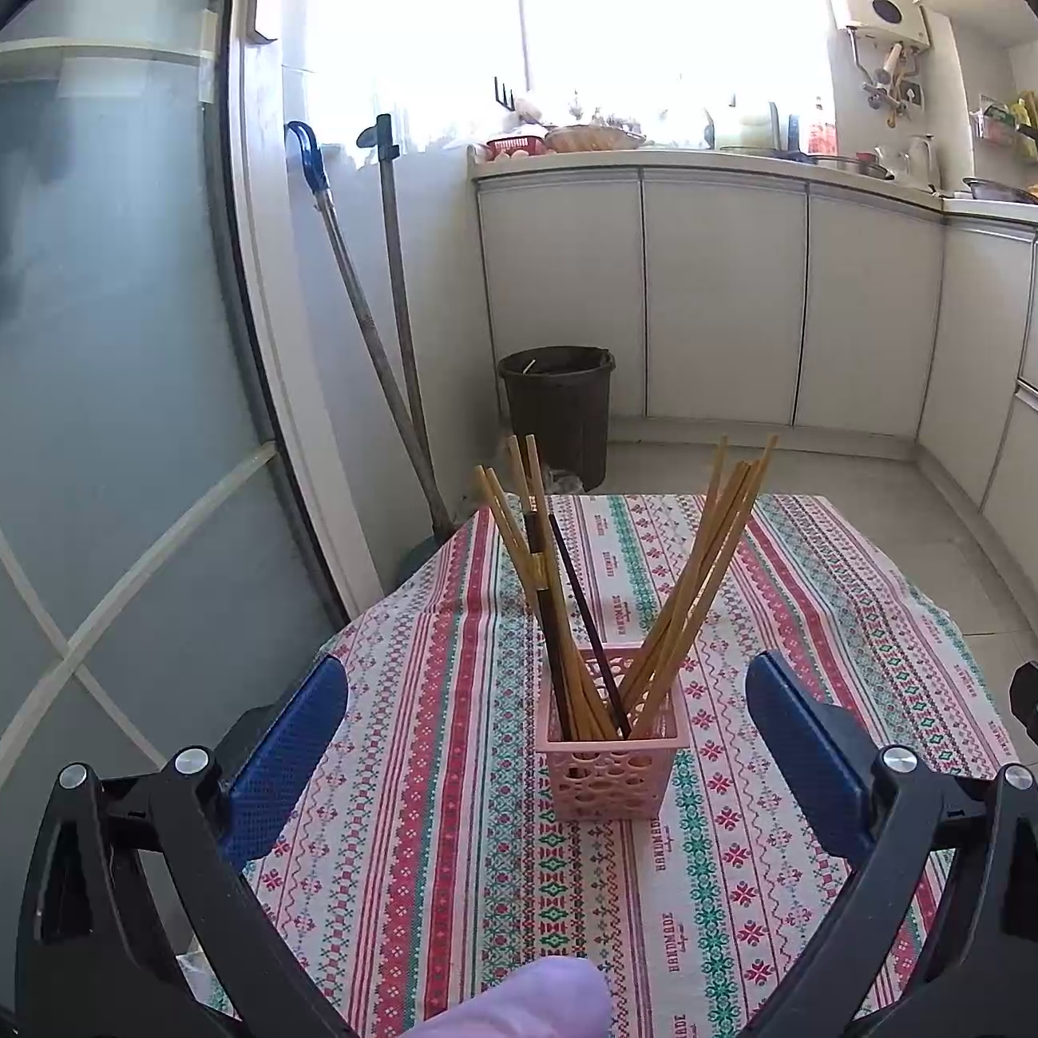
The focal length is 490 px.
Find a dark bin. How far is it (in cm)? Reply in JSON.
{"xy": [556, 387], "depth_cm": 96.7}
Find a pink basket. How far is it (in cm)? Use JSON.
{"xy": [596, 780], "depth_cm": 24.4}
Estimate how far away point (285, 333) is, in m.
0.36
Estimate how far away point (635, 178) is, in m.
0.92
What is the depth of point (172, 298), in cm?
24.6
